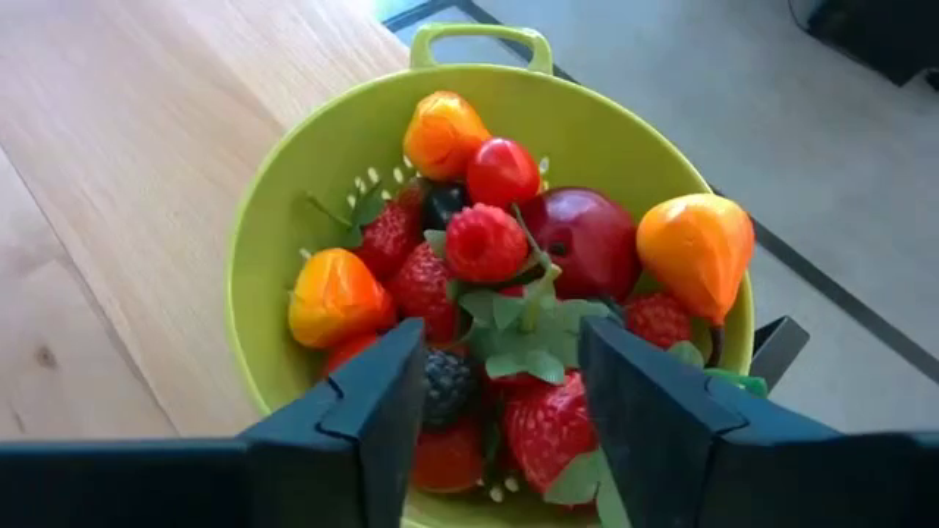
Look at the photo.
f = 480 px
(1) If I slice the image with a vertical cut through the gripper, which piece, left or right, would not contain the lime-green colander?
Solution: Left
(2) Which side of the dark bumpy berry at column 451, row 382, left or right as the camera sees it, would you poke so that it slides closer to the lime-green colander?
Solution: Left
